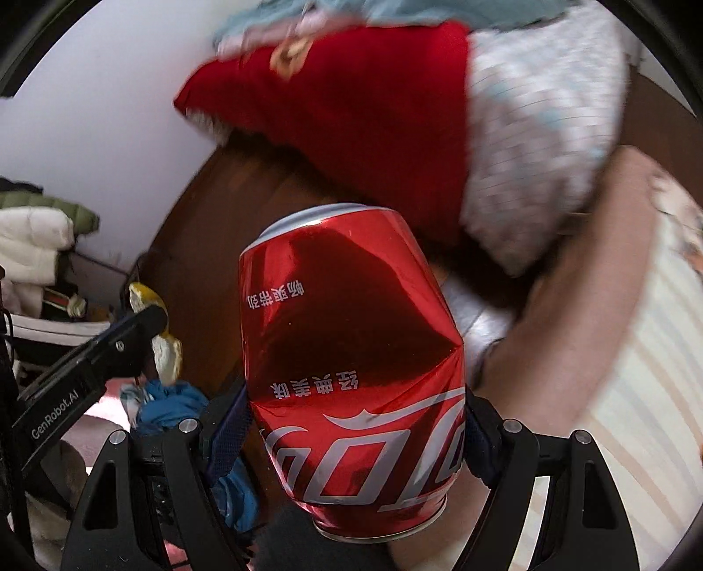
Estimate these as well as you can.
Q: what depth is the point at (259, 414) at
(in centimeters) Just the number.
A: 8.4
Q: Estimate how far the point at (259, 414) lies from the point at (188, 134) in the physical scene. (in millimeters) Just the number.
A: 1529
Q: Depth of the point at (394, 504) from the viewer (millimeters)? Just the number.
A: 65
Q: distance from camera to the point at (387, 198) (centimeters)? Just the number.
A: 57.1
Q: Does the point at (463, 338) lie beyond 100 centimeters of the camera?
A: no
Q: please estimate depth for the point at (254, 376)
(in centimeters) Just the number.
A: 8.4
